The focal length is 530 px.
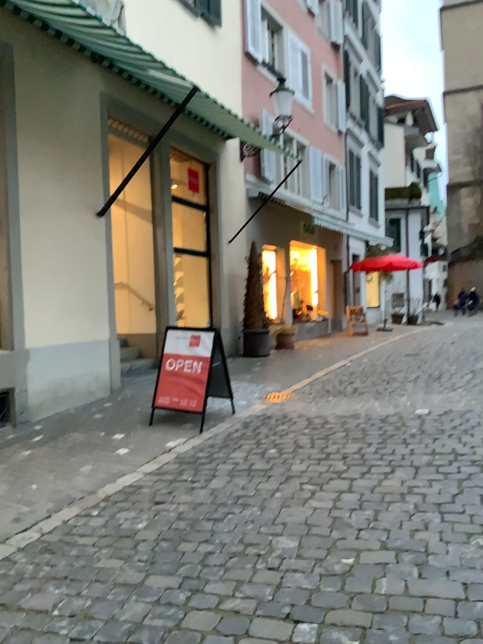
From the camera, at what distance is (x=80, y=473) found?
4.18 metres

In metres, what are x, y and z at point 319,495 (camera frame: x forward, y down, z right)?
(3.35, 1.14, 0.50)

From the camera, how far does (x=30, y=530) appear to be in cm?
326

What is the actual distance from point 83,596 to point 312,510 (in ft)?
4.39

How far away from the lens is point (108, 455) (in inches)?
180

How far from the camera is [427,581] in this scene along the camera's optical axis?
229 centimetres

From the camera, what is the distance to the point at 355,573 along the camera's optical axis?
7.91ft

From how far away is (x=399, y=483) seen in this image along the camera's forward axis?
3.41 meters

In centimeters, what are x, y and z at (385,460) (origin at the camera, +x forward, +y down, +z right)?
(387, 106, 105)

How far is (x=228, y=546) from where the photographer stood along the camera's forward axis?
2.81 meters

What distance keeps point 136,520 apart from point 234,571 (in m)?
0.92

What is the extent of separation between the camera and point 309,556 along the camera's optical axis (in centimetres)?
262

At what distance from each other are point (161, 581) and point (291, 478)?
1402mm

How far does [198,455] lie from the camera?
14.6 feet

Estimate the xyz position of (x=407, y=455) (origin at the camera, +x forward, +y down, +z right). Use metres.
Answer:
(3.92, 1.03, 1.23)
